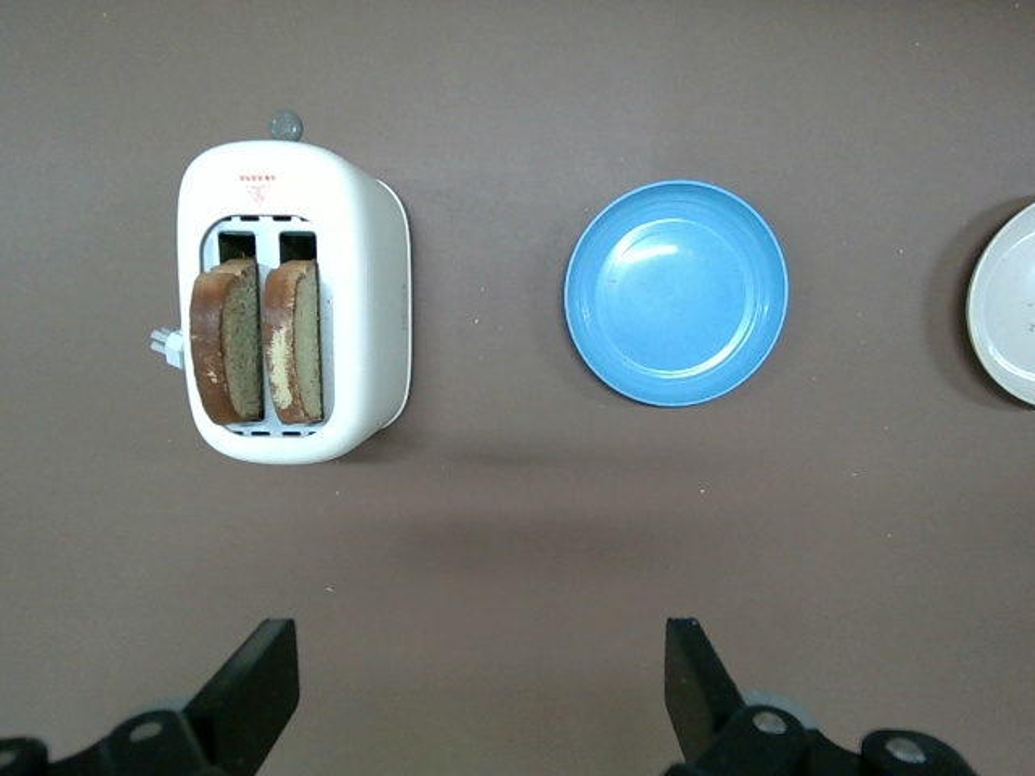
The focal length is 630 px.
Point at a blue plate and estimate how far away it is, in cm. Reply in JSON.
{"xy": [676, 270], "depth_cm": 56.2}
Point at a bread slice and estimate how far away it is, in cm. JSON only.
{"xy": [223, 298], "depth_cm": 37.4}
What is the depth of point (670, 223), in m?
0.55
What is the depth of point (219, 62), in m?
0.55
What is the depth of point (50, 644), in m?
0.63
